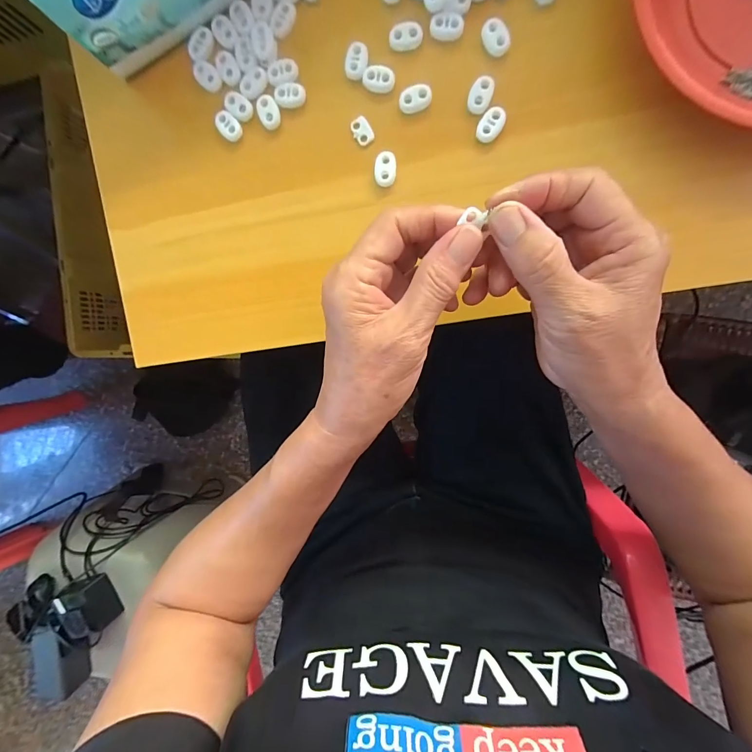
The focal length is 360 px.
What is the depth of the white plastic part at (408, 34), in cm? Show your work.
Endpoints: (388, 36), (423, 36)
Physical size: about 2.3 cm
Size in pixels = 423 - 388 = 35 px
Distance = focal length * physical size / size in pixels = 360 * 2.3 / 35 = 23.7 cm
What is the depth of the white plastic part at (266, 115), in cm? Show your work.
Endpoints: (259, 97), (278, 128)
Physical size: about 2.6 cm
Size in pixels = sqrt((278 - 259)^2 + (128 - 97)^2) = 36 px
Distance = focal length * physical size / size in pixels = 360 * 2.6 / 36 = 26.0 cm
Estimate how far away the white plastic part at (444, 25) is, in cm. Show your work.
Endpoints: (429, 26), (464, 26)
Physical size: about 2.3 cm
Size in pixels = 464 - 429 = 35 px
Distance = focal length * physical size / size in pixels = 360 * 2.3 / 35 = 23.7 cm
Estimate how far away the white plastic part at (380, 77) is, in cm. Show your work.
Endpoints: (362, 79), (395, 79)
Physical size: about 2.3 cm
Size in pixels = 395 - 362 = 33 px
Distance = focal length * physical size / size in pixels = 360 * 2.3 / 33 = 25.1 cm
